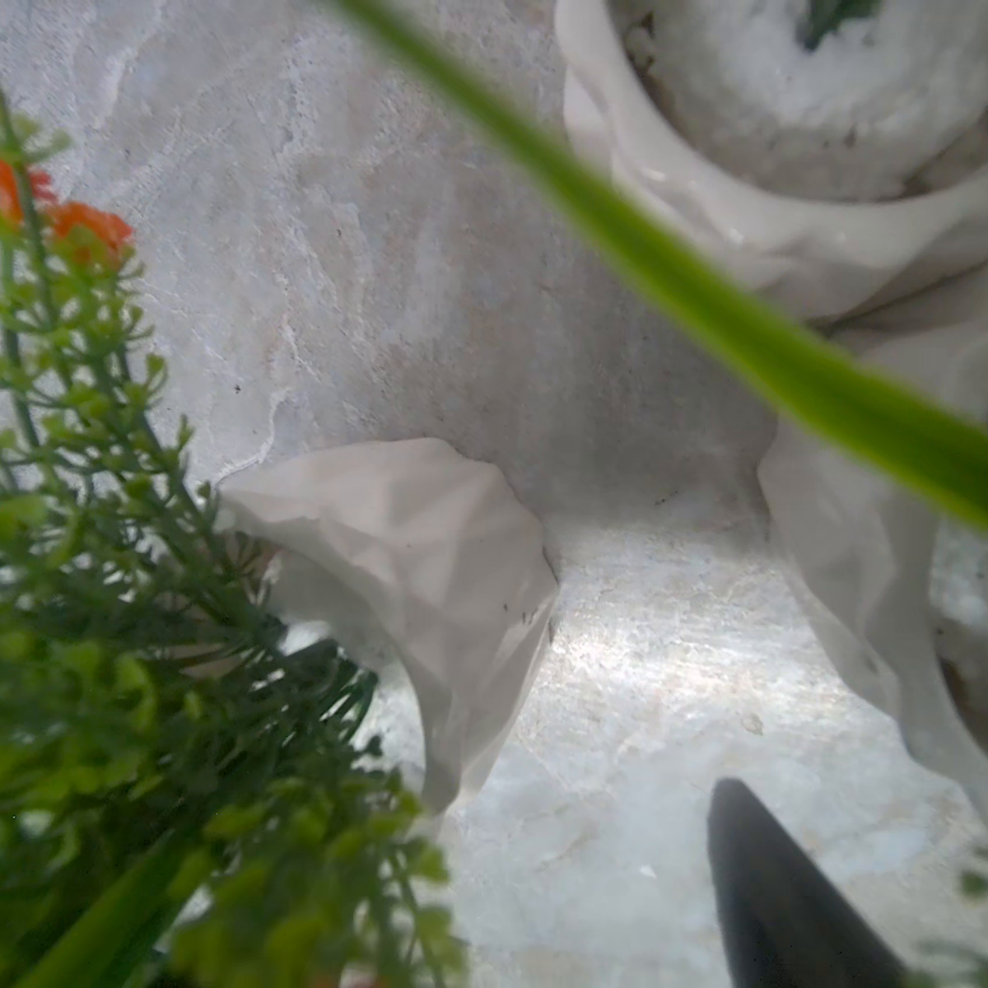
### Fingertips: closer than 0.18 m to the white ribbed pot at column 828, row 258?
Yes.

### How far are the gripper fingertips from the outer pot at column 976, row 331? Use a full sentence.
Measured at the fingertips, my distance to the outer pot at column 976, row 331 is 0.093 m.

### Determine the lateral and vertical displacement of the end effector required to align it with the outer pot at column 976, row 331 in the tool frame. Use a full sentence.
To line the gripper up with the outer pot at column 976, row 331 in its own frame, it should move 0.055 m to the right and 0.073 m up.

